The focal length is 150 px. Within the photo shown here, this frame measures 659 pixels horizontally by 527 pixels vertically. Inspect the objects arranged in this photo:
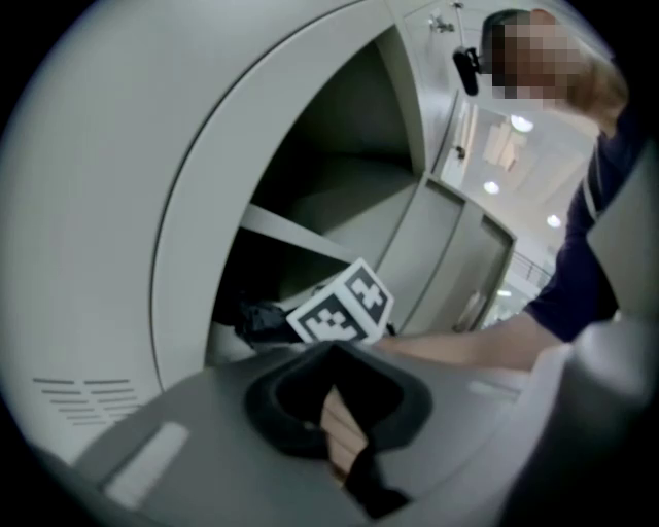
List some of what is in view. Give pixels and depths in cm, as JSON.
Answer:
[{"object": "shelf", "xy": [298, 234], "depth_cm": 16.2}, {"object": "open locker", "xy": [350, 135], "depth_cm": 27.6}]

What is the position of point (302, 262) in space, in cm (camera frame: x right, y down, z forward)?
(-6.9, 0.1, 35.9)

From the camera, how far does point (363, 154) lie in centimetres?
32.5

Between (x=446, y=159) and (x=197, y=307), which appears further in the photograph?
(x=446, y=159)

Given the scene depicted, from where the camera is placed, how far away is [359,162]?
32.9cm

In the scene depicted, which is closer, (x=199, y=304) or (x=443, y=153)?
(x=199, y=304)

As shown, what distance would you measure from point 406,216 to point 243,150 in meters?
0.275

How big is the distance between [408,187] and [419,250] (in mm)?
127

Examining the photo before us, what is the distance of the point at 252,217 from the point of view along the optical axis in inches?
4.47

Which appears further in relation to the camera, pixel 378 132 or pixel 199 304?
pixel 378 132

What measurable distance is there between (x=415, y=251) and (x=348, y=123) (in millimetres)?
281

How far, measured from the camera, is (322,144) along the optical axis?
0.357 meters

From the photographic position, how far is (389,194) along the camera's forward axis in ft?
0.956

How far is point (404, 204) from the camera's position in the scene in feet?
0.904

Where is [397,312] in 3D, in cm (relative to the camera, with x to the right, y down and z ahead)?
(12.5, 9.4, 27.3)

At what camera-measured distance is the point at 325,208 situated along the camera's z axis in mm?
362

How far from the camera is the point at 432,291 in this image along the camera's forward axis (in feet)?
0.833

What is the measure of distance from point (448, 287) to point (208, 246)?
1.098 feet
